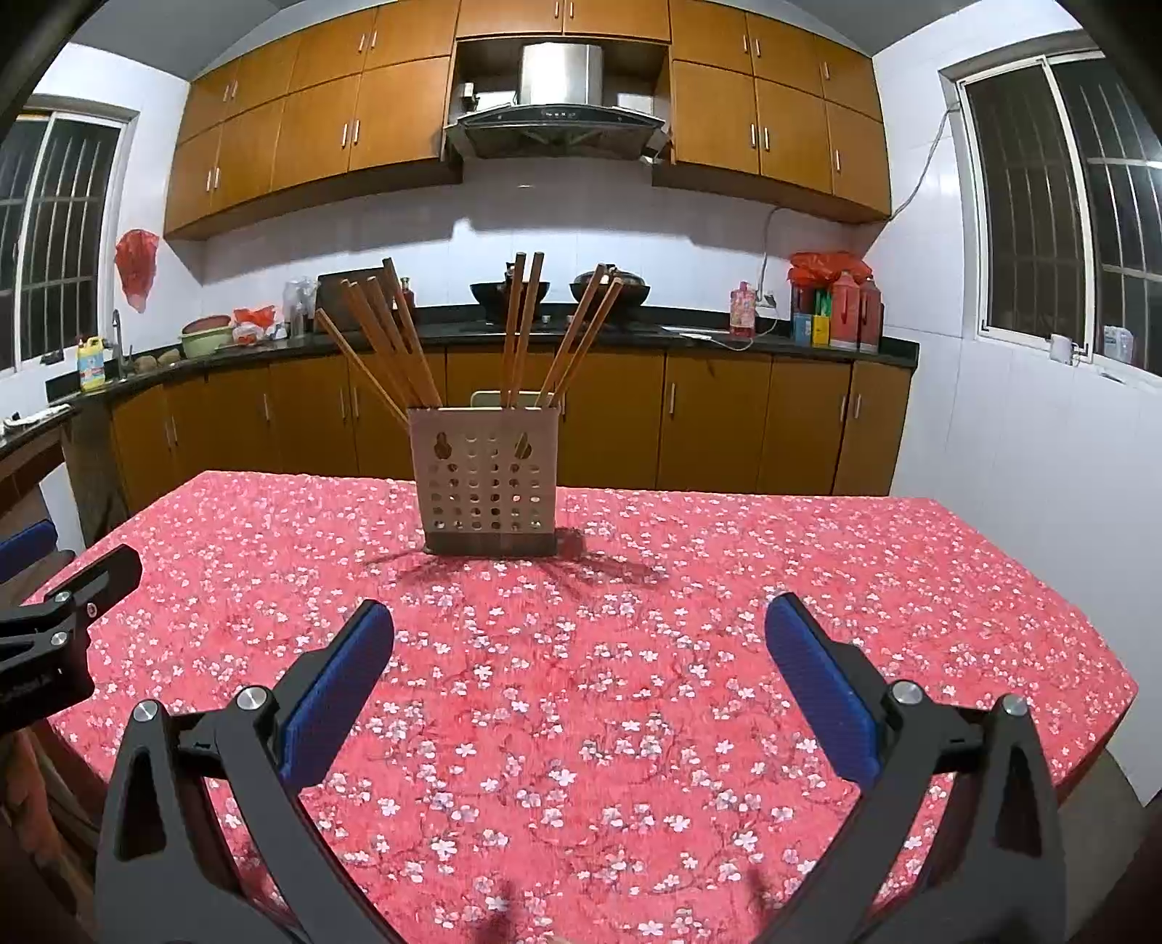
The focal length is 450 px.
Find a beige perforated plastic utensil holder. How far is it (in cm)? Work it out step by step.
Pixel: (486, 463)
Opposite edges: (416, 480), (555, 482)
Size in the image = sqrt((555 - 416)^2 + (482 - 480)^2) = 139 px
True size: about 12.6 cm
Distance = focal length * true size / size in the image = 450 * 12.6 / 139 = 40.8 cm
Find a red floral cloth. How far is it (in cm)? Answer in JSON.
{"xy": [582, 751], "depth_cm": 21.8}
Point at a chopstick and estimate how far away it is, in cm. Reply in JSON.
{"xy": [518, 372], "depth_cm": 34.9}
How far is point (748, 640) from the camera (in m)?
0.307
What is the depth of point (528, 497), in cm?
40.0
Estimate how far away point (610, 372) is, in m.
1.505
